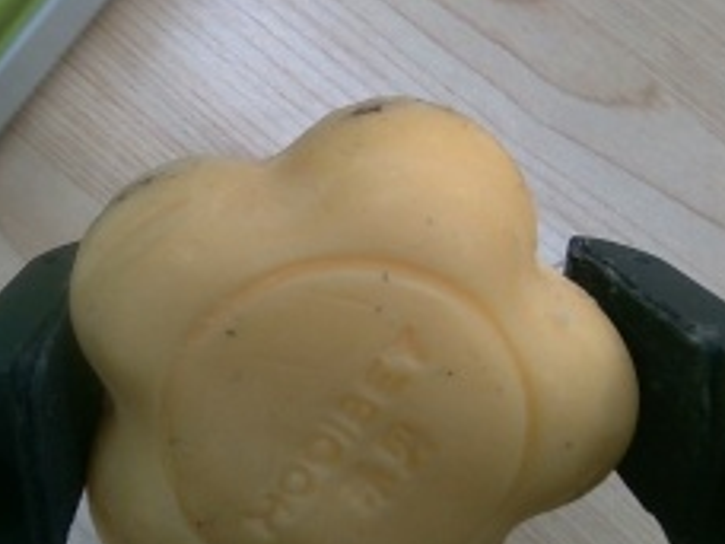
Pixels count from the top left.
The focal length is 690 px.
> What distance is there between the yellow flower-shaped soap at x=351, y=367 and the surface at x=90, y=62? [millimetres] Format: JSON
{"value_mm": 107}
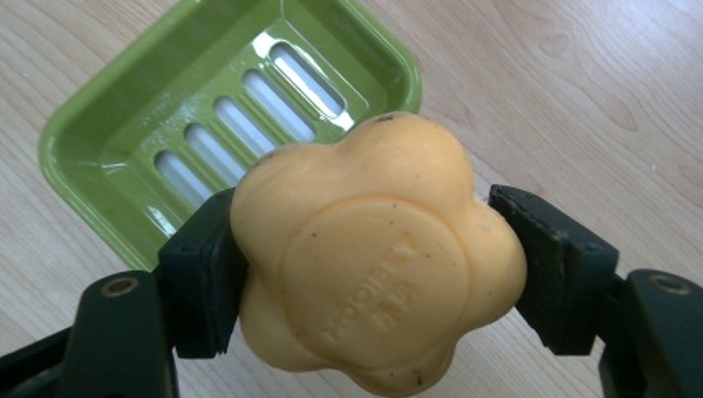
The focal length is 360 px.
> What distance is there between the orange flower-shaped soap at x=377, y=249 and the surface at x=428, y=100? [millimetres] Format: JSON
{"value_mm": 126}
